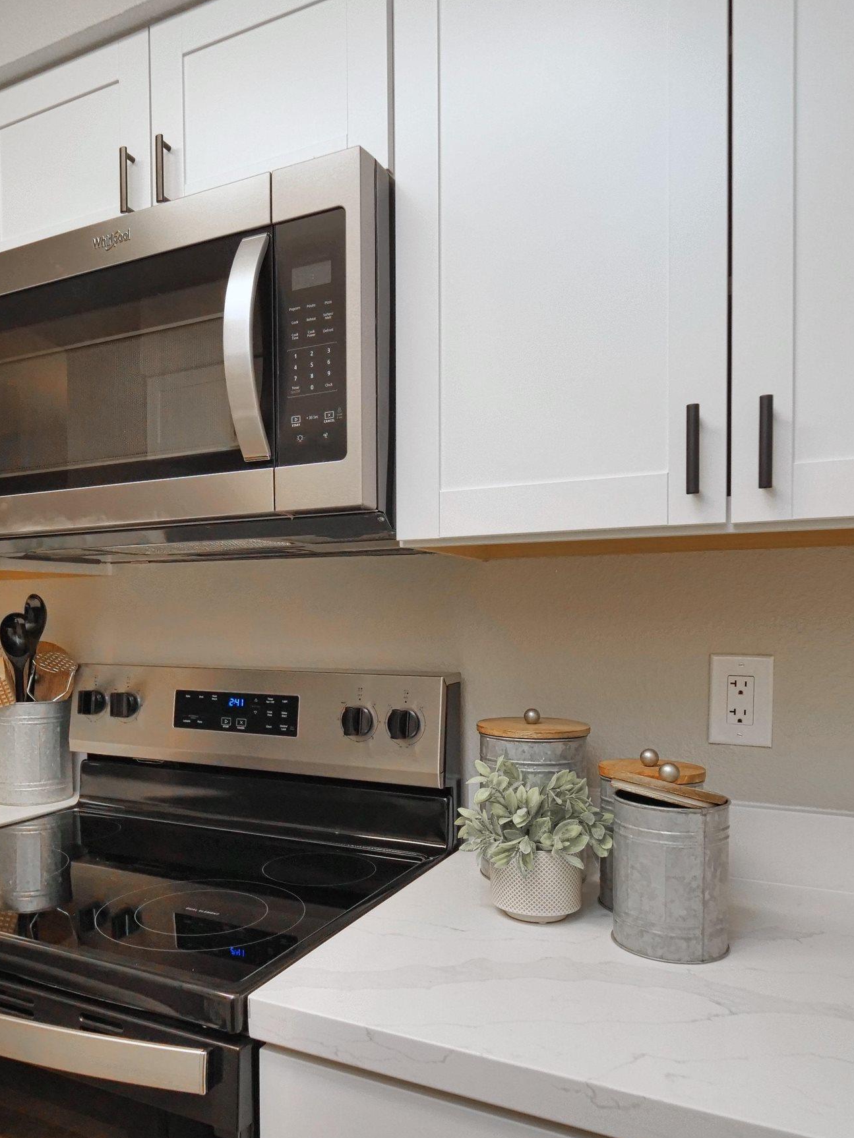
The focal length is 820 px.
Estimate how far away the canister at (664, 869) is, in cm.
87.2
